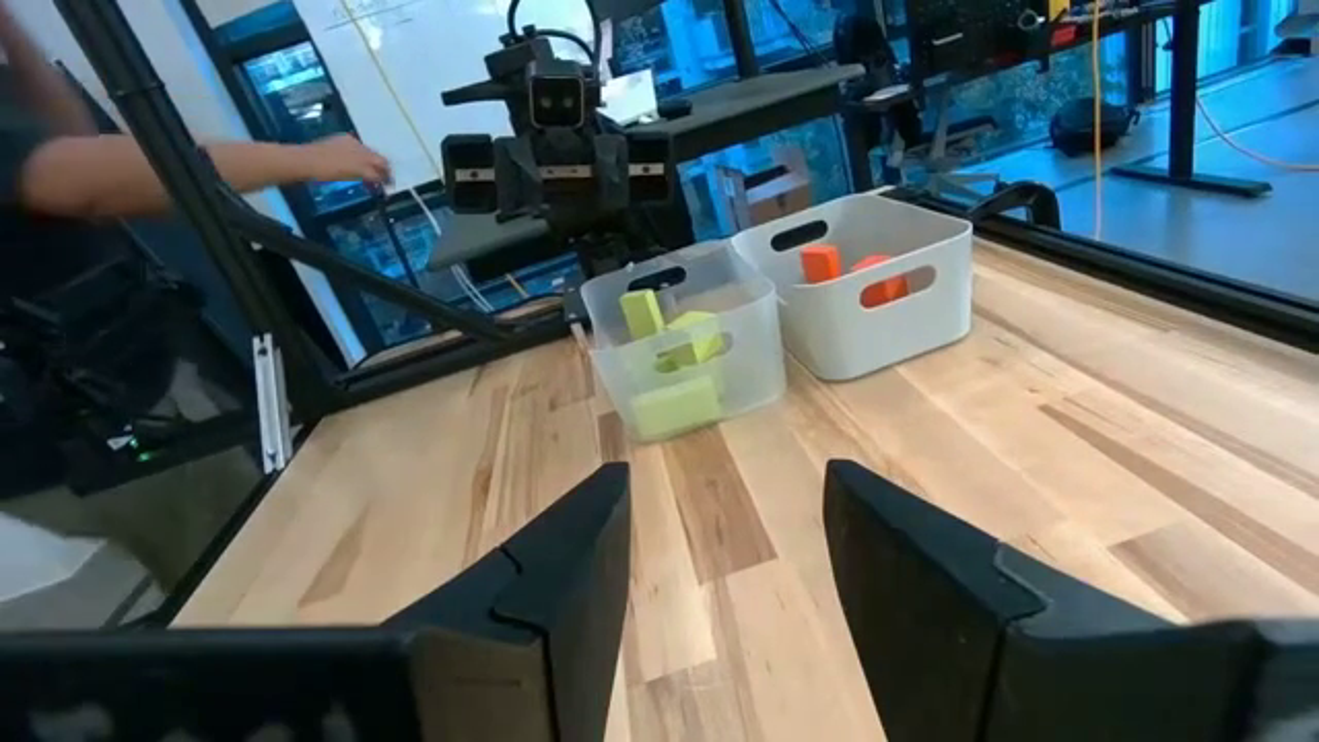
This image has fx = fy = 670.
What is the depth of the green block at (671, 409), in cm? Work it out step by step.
True size ≈ 6.2 cm
Edge pixels: (634, 421), (717, 396)
Size in the image = √((717 − 634)² + (421 − 396)²) = 87 px
Depth = focal length × true size / size in the image = 670 × 6.2 / 87 = 47.7 cm
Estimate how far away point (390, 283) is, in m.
0.715
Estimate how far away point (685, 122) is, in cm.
111.2
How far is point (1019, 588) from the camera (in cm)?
6.4
